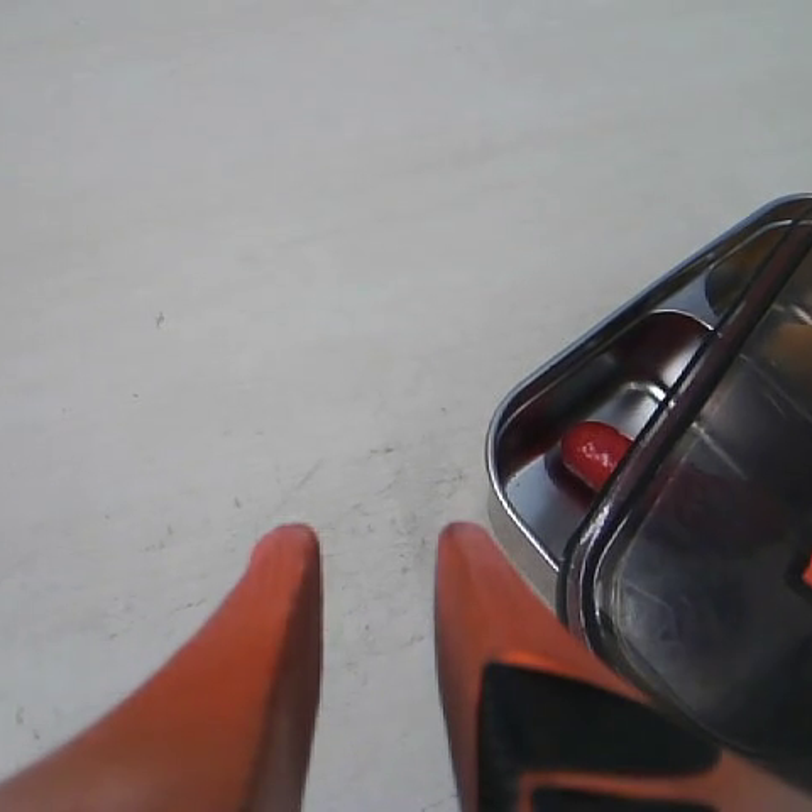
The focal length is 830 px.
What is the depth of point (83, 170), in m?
0.426
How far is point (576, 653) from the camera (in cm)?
8.3
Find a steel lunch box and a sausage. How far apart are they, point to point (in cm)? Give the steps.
Steel lunch box: at (677, 279), depth ~ 35.0 cm
Sausage: at (594, 452), depth ~ 34.7 cm
Gap across the image ~ 8.0 cm
Depth gap = 35.0 - 34.7 = 0.3 cm
Straight-line distance = sqrt(gap across the image**2 + depth gap**2) = sqrt(8.0**2 + 0.3**2) = 8.0 cm
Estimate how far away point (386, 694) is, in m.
0.318
